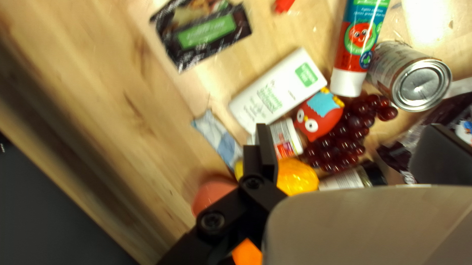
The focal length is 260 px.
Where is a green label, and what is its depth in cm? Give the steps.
Location: (306, 74)
Edge pixels: (299, 65), (313, 83)
Span in the image = √((313 - 299)² + (83 - 65)²) = 23 px
True span ≈ 2.6 cm
Depth = focal length · true span / span in the image = 260 · 2.6 / 23 = 29.4 cm
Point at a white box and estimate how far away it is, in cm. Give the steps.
Location: (246, 108)
Edge pixels: (236, 119), (315, 65)
Span in the image = √((315 - 236)² + (119 - 65)²) = 96 px
True span ≈ 11.5 cm
Depth = focal length · true span / span in the image = 260 · 11.5 / 96 = 31.1 cm
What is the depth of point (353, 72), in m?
0.29
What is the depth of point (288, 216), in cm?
7.2
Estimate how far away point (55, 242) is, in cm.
45.6
